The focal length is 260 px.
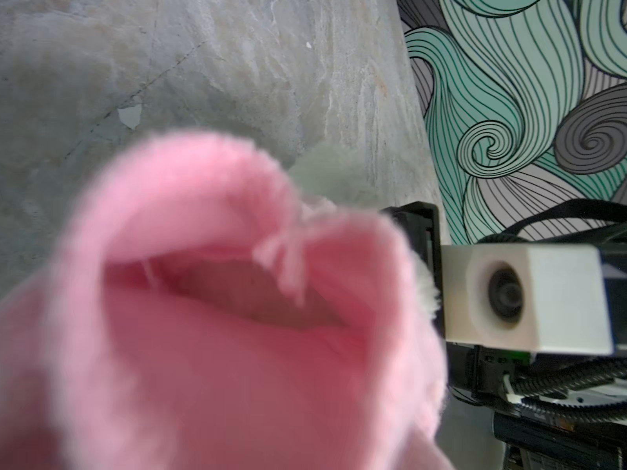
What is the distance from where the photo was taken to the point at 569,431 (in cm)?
66.7

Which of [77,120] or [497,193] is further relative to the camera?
[497,193]

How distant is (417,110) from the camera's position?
57.0 cm

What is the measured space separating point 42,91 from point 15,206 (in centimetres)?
7.1

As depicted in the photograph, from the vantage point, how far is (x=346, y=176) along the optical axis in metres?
0.375

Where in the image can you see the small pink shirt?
(198,325)

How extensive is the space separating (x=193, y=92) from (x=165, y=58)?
0.030 meters

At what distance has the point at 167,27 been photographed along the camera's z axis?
21.2cm

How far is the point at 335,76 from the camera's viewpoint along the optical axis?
37.8cm

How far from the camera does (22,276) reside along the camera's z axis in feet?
0.442

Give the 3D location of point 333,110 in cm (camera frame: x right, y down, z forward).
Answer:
(2.4, -15.8, 36.7)

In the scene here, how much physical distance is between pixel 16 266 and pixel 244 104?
215 millimetres

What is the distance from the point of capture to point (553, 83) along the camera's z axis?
0.530 m

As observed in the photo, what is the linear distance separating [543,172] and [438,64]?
294 millimetres

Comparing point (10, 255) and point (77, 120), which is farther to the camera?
point (77, 120)

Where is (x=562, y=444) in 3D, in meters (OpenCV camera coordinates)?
(0.560, 0.445, 0.658)

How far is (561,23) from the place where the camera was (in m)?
0.501

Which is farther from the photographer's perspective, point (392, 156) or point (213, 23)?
point (392, 156)
